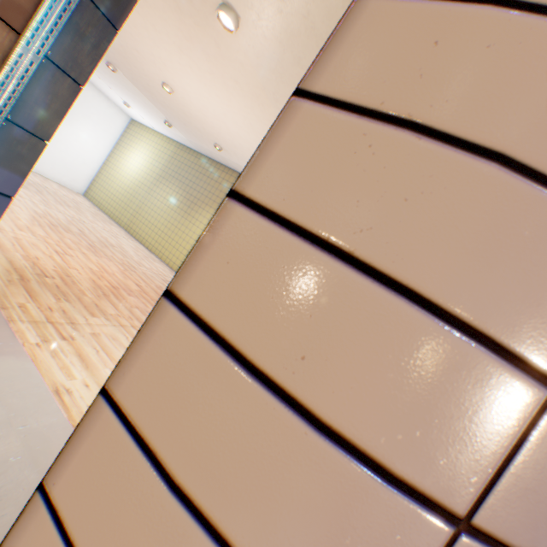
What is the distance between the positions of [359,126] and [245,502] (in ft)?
2.46

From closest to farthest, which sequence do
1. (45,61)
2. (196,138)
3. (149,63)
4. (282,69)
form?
1. (45,61)
2. (282,69)
3. (149,63)
4. (196,138)

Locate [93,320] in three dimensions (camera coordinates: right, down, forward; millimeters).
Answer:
(-2716, 716, 4129)

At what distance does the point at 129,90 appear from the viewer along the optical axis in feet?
29.2

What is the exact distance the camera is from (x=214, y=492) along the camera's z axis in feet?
1.68

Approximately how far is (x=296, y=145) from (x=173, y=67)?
6519 millimetres

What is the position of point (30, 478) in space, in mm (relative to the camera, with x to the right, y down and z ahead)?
(-1698, 1430, 1910)

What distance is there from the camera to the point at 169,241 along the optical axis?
10.7 m

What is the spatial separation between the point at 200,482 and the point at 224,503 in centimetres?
6

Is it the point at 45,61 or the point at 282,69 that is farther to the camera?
the point at 282,69

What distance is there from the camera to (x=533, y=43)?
19.0 inches

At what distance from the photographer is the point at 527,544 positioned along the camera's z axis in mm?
484

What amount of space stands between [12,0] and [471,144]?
299 cm

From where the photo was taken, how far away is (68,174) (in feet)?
40.8

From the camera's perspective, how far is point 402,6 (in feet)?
1.91

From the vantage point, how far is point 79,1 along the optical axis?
2.04 m

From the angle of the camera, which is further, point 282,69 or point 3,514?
point 282,69

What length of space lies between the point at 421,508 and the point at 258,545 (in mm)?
288

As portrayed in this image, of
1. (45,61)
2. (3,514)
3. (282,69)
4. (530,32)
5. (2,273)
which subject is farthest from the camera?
(2,273)

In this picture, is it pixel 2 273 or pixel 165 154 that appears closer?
pixel 2 273

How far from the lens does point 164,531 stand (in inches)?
20.7

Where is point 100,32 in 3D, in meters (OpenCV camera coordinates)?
(-1.43, -1.99, 2.26)

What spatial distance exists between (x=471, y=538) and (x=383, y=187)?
626 millimetres
